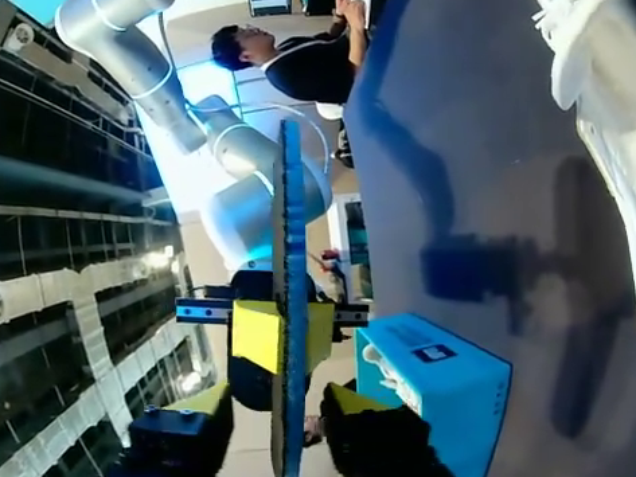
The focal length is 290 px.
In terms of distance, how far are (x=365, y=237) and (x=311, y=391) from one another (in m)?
1.544

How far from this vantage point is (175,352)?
5752 mm

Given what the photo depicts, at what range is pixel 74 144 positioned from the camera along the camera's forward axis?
351.8cm

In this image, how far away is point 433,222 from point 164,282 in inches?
266.14

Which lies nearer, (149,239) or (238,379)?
(238,379)

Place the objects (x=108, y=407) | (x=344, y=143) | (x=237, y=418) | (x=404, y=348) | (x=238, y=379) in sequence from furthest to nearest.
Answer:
(x=108, y=407) → (x=237, y=418) → (x=344, y=143) → (x=404, y=348) → (x=238, y=379)

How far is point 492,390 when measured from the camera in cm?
27.2

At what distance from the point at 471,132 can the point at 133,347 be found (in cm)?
599.3

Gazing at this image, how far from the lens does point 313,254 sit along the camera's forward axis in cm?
229.9

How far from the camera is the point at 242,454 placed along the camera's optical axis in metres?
1.779

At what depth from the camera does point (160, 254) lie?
5998mm

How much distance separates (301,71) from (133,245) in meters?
5.602

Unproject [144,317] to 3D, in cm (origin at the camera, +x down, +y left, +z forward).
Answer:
(161.1, 365.9, 504.6)

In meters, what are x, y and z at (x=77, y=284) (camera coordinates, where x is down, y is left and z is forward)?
(0.620, 3.940, 3.410)

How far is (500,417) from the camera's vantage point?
0.891 ft

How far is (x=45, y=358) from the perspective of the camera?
245.0 cm

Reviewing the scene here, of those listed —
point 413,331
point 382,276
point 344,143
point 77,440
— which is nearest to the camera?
point 413,331

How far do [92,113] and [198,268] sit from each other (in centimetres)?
473.7

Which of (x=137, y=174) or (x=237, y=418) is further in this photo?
(x=137, y=174)

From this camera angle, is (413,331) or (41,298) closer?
(413,331)

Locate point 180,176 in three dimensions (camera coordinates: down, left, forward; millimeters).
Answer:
(-453, 926, 1773)

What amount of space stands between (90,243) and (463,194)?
5534 mm

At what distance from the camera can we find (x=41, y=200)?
2841 millimetres
